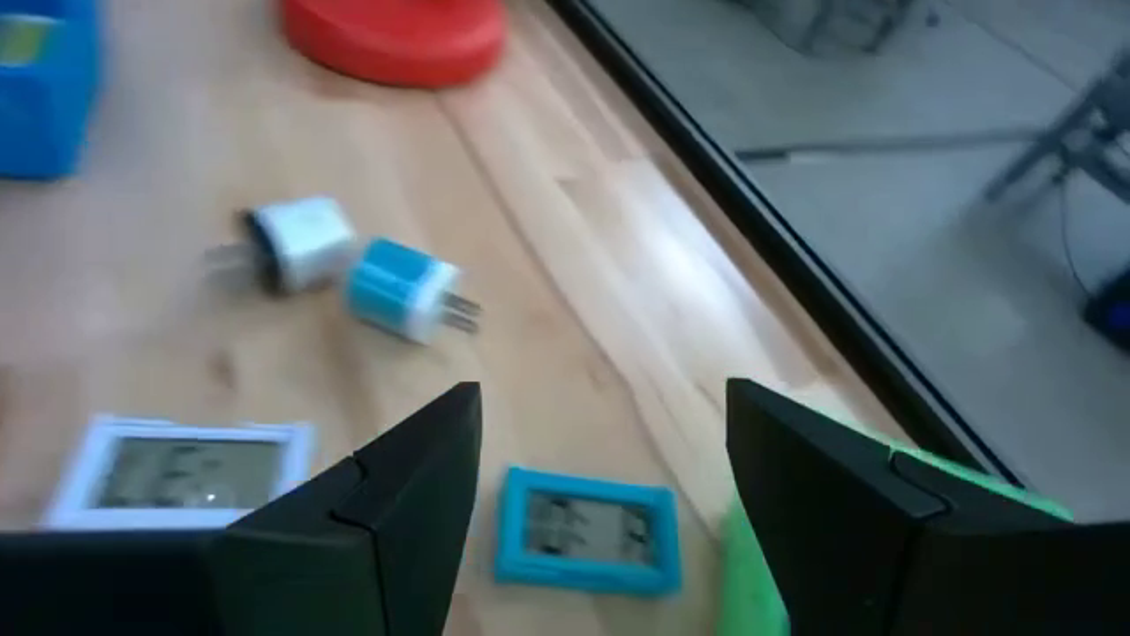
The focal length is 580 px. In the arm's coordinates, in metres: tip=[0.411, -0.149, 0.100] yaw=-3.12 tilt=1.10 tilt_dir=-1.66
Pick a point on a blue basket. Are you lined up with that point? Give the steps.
Blue basket: at (48, 27)
Where the gripper would land if lowered straight down: (527, 576)
Gap right in the picture ≈ -0.220 m
Gap up in the picture ≈ 0.191 m
Picture right, in the arm's axes = (cos(yaw), sin(yaw)) = (cos(-3.12), sin(-3.12)) = (-1.000, -0.022)
Picture up, in the arm's axes = (-sin(yaw), cos(yaw)) = (0.022, -1.000)
Move = gap right × picture right + gap up × picture up = -0.220 × (-1.000, -0.022) + 0.191 × (0.022, -1.000) = (0.224, -0.186) m
Goal = tip + move = (0.411, -0.149) + (0.224, -0.186) = (0.635, -0.335) m
Distance to move = √(0.224² + (-0.186)²) = 0.291 m
Lined up (within 0.02 m)? 0.291 ≥ 0.02, so no
